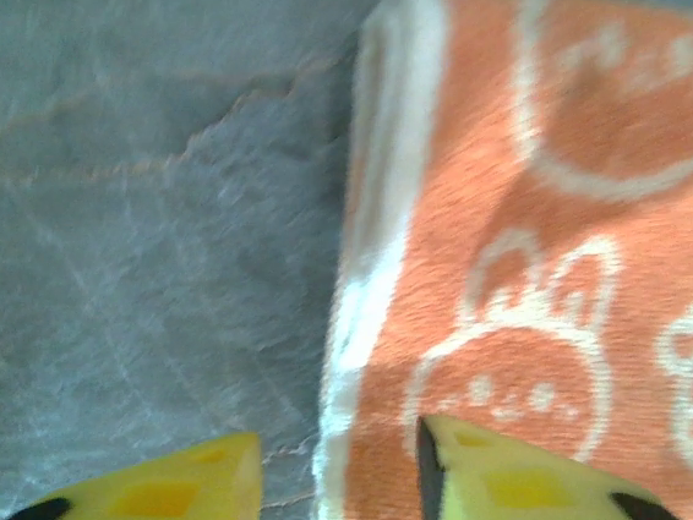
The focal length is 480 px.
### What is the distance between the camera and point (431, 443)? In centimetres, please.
8.2 centimetres

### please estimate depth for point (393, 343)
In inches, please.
4.0 inches

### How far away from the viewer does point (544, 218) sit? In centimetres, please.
9.8 centimetres

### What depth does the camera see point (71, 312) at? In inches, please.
4.0 inches

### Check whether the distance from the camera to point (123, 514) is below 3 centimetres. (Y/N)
N

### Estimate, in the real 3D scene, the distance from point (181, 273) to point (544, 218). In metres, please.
0.076 metres

